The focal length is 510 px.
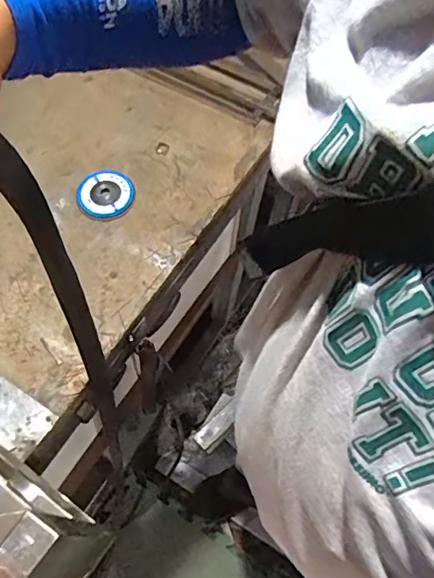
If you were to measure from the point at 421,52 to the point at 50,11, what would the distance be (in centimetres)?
19.7

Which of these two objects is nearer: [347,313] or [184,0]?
[347,313]

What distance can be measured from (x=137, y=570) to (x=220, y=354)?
63.9 cm

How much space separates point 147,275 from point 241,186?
9.05 inches

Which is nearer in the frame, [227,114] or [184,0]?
[184,0]

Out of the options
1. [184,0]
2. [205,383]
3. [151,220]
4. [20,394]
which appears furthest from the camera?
[205,383]

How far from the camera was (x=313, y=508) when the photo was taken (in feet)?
1.071

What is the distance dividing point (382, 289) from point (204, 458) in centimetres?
122.4

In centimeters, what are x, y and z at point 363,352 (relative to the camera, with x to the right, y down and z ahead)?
(7.5, 3.5, 28.0)

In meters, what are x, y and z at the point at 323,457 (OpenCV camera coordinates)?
(0.063, 0.104, 0.312)

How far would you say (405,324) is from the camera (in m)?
0.243

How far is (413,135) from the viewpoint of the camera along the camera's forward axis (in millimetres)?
218

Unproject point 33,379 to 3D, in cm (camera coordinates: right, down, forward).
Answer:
(-25.5, 12.6, 66.9)

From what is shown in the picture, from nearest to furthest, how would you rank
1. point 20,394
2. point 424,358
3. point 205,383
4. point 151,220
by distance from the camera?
point 424,358, point 20,394, point 151,220, point 205,383

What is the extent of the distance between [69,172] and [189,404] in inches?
31.16

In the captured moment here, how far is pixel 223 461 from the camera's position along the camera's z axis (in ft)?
4.550

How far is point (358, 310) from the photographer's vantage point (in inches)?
10.82

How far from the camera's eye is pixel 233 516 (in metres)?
1.326

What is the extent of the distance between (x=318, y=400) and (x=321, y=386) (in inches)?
0.41

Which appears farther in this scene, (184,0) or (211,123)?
(211,123)

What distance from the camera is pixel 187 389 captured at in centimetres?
146.7

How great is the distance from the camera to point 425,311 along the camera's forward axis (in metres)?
0.238

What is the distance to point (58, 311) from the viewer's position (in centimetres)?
72.4
